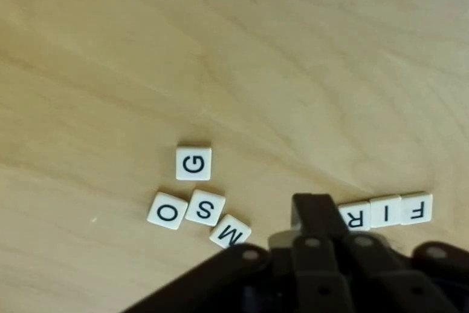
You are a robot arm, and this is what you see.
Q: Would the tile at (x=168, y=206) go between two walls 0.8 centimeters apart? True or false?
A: false
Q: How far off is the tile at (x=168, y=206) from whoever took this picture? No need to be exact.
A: The camera is 25 centimeters from the tile at (x=168, y=206).
